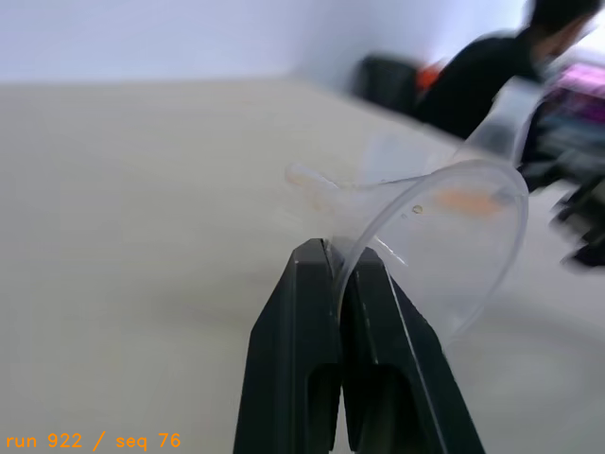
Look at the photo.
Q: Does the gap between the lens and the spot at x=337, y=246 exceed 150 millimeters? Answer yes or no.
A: No
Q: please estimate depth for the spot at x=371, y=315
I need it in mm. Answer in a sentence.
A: From where the picture was taken, the spot at x=371, y=315 is about 64 millimeters away.
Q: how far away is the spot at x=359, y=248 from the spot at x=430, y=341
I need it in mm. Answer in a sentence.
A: Taking depth into account, the spot at x=430, y=341 and the spot at x=359, y=248 are 23 millimeters apart.
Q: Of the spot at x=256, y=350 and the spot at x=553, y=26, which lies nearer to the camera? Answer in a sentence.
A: Between the spot at x=553, y=26 and the spot at x=256, y=350, the nearer to the camera turns out to be the spot at x=256, y=350.
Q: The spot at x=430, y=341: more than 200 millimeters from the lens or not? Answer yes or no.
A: No
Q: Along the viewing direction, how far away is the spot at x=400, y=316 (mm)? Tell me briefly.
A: The spot at x=400, y=316 is at a depth of 65 millimeters.
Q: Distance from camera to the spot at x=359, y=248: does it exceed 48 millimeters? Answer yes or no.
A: Yes
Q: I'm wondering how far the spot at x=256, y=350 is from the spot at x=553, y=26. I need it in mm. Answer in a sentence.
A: Taking depth into account, the spot at x=553, y=26 and the spot at x=256, y=350 are 1158 millimeters apart.
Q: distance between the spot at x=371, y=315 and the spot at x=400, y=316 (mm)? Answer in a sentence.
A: The 3D distance between the spot at x=371, y=315 and the spot at x=400, y=316 comes to 5 millimeters.
